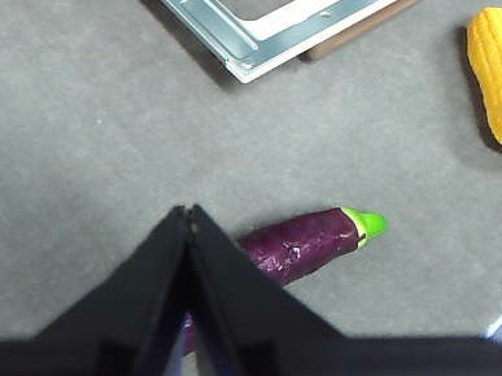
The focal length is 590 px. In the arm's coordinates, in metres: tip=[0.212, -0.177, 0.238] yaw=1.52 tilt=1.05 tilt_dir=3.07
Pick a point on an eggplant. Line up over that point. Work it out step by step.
Eggplant: pixel (293, 248)
Going straight down, the gripper lands: below the image
Gap right in the image ~ 0.063 m
Gap up in the image ~ 0.091 m
Image right, in the arm's axes = (cos(yaw), sin(yaw)) = (cos(1.52), sin(1.52)) = (0.051, 0.999)
Image up, in the arm's axes = (-sin(yaw), cos(yaw)) = (-0.999, 0.051)
Move = gap right * image right + gap up * image up = 0.063 * (0.051, 0.999) + 0.091 * (-0.999, 0.051) = (-0.088, 0.068) m
Goal = tip + move = (0.212, -0.177) + (-0.088, 0.068) = (0.124, -0.109) m
Distance to move = sqrt((-0.088)**2 + 0.068**2) = 0.111 m
Lined up to begin with (within 0.02 m)? 0.111 >= 0.02, so no
